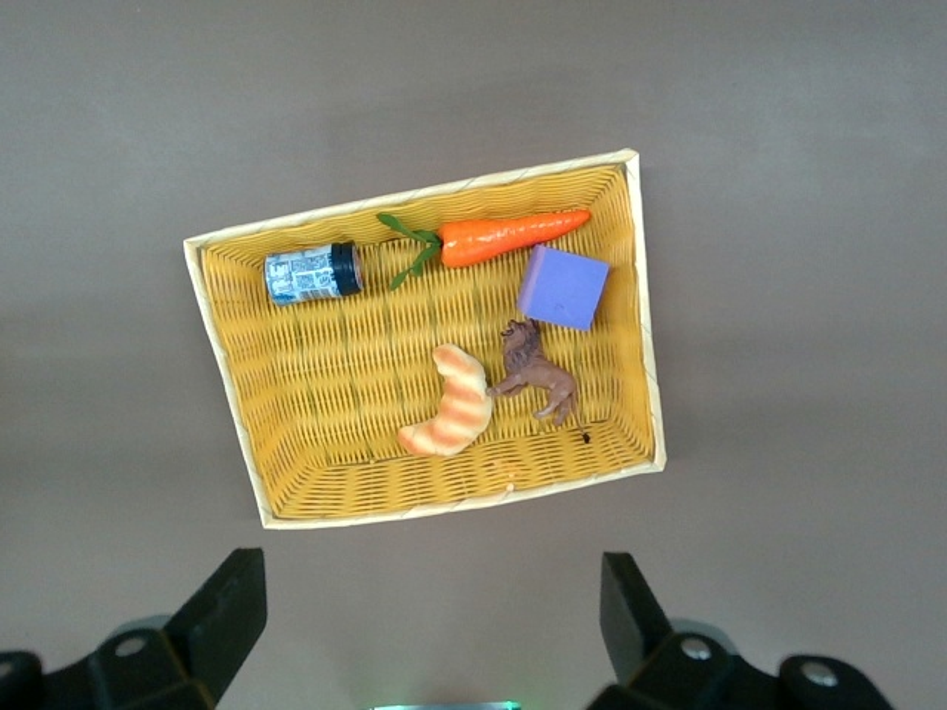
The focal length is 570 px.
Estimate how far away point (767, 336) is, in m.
0.575
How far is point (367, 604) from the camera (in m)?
0.634
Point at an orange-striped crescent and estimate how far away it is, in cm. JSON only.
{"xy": [452, 404], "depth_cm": 54.8}
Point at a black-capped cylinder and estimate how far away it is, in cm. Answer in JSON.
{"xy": [311, 272], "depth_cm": 49.9}
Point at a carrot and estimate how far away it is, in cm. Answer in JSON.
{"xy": [496, 237], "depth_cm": 51.4}
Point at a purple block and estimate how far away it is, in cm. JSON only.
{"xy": [563, 287], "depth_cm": 49.6}
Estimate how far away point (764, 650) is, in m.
0.657
